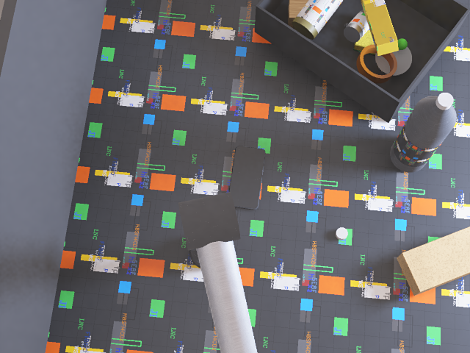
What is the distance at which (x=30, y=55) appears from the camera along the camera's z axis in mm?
1279

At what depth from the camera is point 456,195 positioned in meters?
1.67

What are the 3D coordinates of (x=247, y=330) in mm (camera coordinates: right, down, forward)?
(16, 202, 956)

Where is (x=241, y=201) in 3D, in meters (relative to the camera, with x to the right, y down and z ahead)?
(0.014, 0.058, 1.659)

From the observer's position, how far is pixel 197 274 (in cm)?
161.4

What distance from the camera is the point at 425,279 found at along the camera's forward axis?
1557mm

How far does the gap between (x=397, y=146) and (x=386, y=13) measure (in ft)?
1.00

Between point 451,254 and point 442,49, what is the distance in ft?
1.62

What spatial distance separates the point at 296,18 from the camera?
5.574 feet

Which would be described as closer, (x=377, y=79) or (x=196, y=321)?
(x=196, y=321)

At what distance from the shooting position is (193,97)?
174.9 cm

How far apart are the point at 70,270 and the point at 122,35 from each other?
592 mm

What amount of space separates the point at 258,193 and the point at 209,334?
33.6cm

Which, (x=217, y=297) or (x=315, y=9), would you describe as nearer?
(x=217, y=297)

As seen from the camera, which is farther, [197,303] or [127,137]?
[127,137]

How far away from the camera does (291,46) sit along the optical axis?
1.74 metres

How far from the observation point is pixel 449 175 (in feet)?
5.54

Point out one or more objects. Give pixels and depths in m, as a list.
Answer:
- bottle (356, 27): 1.688 m
- phone (247, 176): 1.678 m
